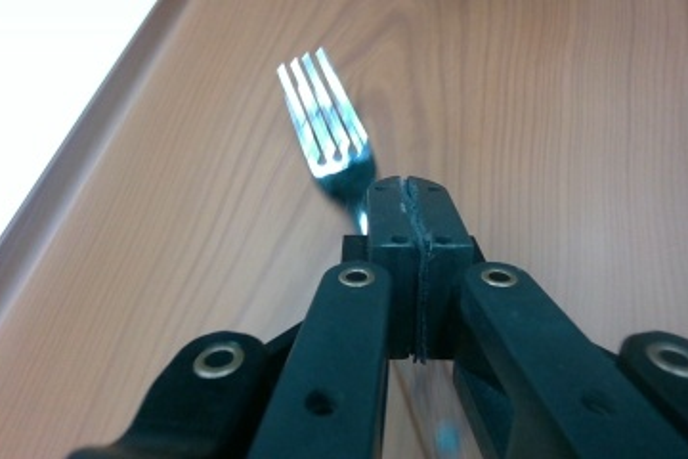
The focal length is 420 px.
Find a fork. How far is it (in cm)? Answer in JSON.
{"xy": [333, 138], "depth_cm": 16.5}
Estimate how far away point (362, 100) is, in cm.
17.5
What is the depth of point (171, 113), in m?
0.200
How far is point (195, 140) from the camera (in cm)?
18.7
